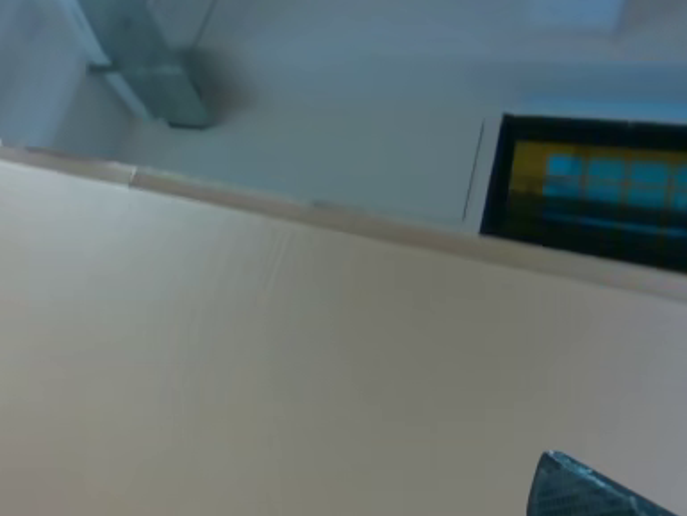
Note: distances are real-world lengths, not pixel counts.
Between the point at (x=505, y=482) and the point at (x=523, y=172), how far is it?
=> Somewhere around 1497 mm.
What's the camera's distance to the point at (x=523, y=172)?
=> About 1999 mm.
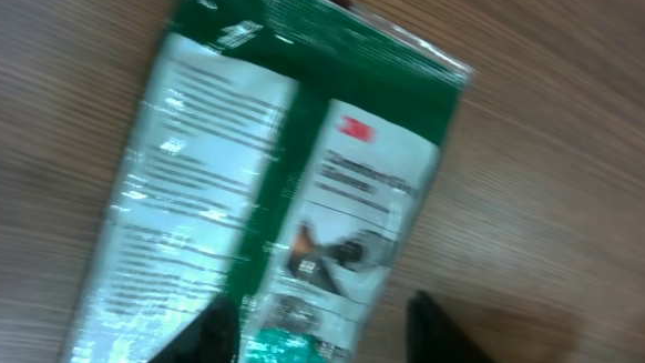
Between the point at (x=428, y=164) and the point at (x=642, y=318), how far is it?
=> Somewhere around 234 mm.
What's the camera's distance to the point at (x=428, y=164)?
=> About 179 mm.
